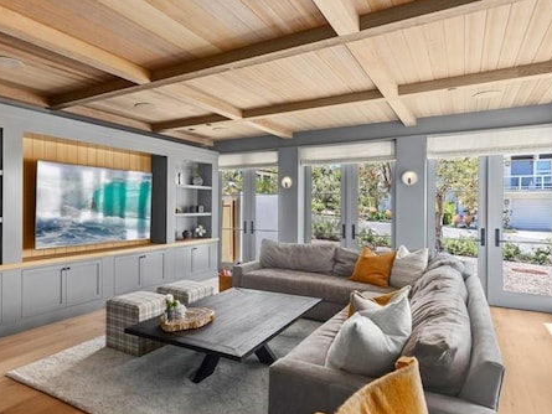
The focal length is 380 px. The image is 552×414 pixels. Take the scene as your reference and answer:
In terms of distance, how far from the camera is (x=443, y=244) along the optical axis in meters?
5.65

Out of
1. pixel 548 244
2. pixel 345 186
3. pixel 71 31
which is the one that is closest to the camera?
pixel 71 31

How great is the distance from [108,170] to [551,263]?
5849mm

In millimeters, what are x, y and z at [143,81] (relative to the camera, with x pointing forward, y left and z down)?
(3199, 1176, -1110)

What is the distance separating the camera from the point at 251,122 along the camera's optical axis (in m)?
5.15

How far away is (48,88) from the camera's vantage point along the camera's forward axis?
3734mm

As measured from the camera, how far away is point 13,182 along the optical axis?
3651mm

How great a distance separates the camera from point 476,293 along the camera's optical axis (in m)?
2.99

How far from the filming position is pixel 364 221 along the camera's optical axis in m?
6.09

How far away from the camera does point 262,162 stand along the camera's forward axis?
6744 millimetres

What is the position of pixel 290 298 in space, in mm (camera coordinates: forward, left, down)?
(3744, -127, 892)

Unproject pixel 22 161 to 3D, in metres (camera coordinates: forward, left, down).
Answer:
(3.94, 2.86, -0.51)

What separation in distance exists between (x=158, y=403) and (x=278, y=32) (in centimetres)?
268

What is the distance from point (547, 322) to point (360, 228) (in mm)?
2455

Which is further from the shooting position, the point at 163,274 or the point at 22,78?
the point at 163,274

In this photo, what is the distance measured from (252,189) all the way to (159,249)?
7.44 ft

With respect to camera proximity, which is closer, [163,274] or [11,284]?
[11,284]

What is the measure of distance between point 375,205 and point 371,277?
1798 millimetres

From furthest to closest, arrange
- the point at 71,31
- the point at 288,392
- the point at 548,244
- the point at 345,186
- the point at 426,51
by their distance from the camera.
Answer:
the point at 345,186
the point at 548,244
the point at 426,51
the point at 71,31
the point at 288,392

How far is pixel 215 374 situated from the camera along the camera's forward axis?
2.95 m

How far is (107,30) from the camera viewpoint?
248 centimetres

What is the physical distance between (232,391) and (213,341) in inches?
19.3

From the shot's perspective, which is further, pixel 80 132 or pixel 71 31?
pixel 80 132
